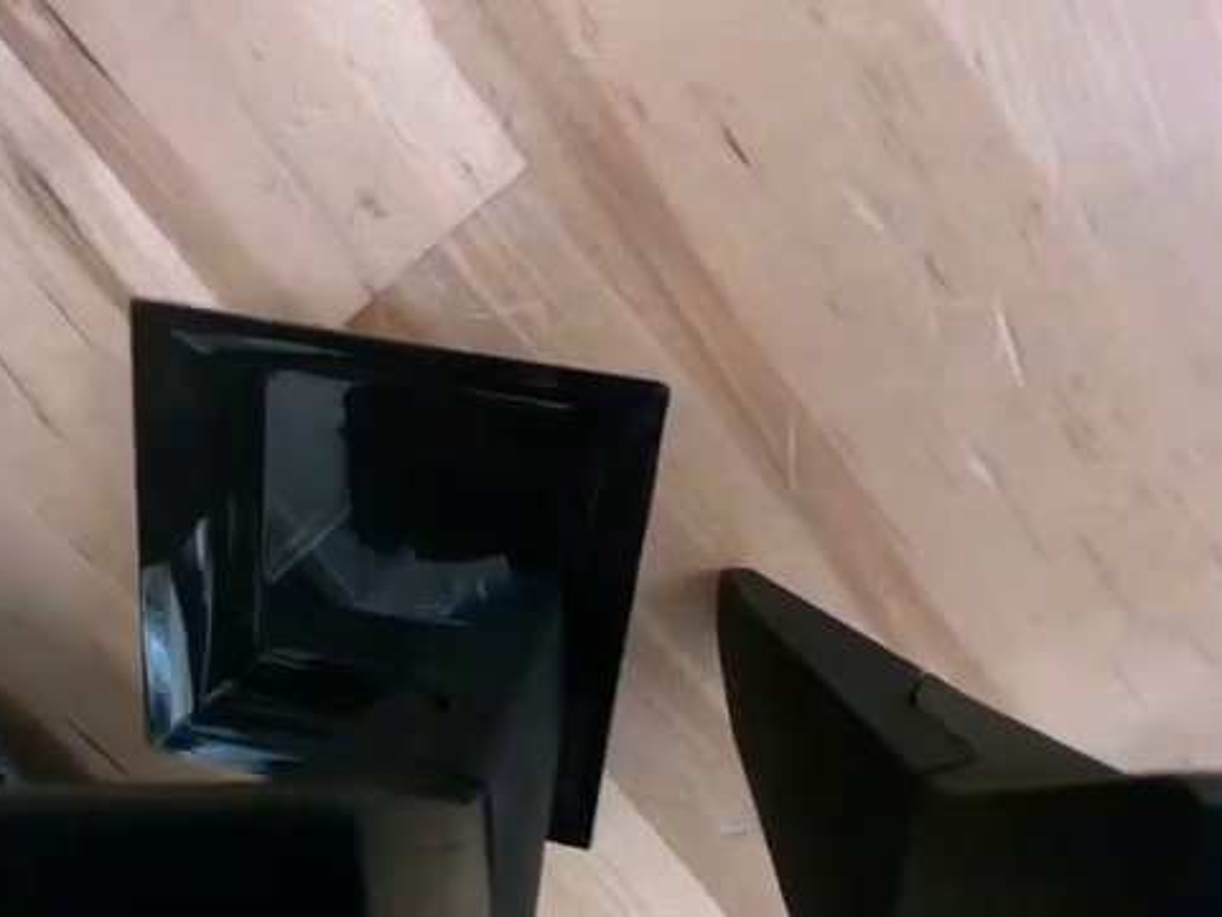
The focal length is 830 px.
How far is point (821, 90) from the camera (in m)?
0.09
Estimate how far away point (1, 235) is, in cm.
11.1
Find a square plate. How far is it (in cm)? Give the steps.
Pixel: (380, 574)
Edges: (139, 534), (626, 615)
Apparent span = sqrt((626 - 139)^2 + (615 - 534)^2) = 494 px
True span ≈ 6.0 cm
Depth = focal length * true span / apparent span = 830 * 6.0 / 494 = 10.1 cm
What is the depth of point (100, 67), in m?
0.10
